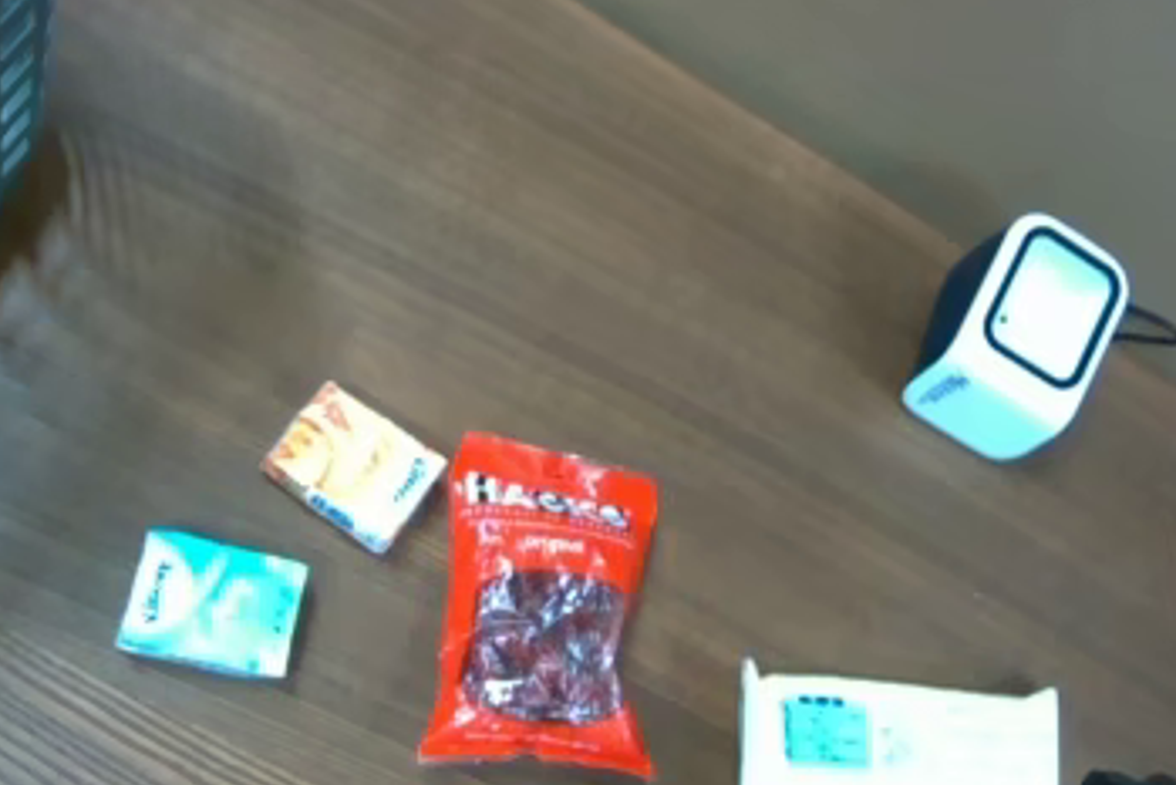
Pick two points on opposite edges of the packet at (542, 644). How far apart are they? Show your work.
Physical size ≈ 15.5 cm
Edge pixels: (536, 756), (554, 453)
Size in pixels = √((554 - 536)² + (756 - 453)²) = 304 px
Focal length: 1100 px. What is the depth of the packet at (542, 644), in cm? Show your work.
Distance = focal length · physical size / size in pixels = 1100 · 15.5 / 304 = 56.1 cm
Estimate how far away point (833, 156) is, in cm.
72.9
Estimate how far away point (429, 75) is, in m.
0.65
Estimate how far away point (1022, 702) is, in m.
0.61
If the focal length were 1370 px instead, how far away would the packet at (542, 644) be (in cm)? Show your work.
Distance = focal length · physical size / size in pixels = 1370 · 15.5 / 304 = 69.9 cm
